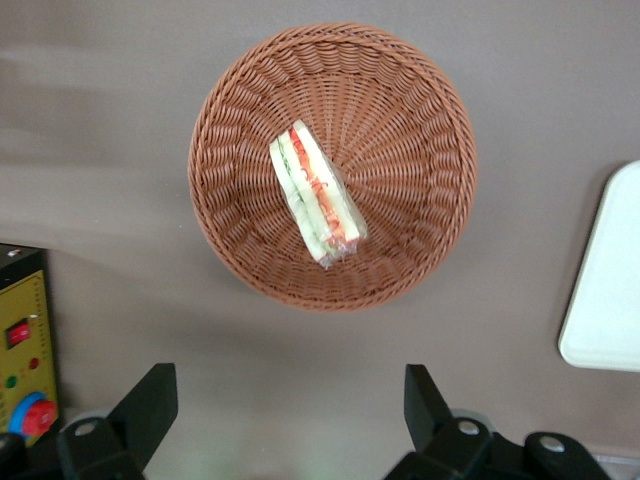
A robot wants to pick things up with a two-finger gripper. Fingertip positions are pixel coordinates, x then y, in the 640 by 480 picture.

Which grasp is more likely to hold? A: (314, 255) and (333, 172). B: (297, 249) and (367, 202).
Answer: B

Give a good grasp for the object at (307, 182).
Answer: [[286, 235], [363, 195]]

